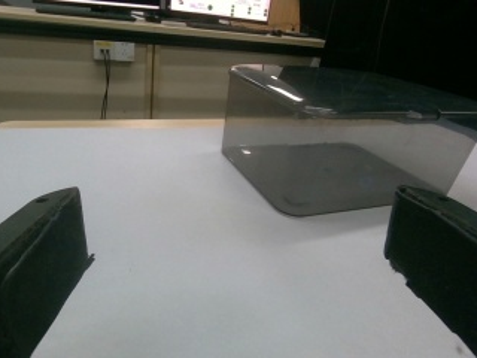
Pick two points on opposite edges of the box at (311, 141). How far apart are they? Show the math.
Physical size ≈ 25.8 cm
Edges: (222, 135), (469, 153)
Apparent size = √((469 - 222)² + (153 - 135)²) = 248 px
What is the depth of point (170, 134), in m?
0.442
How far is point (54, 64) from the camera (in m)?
1.318
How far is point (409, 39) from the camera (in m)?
1.362
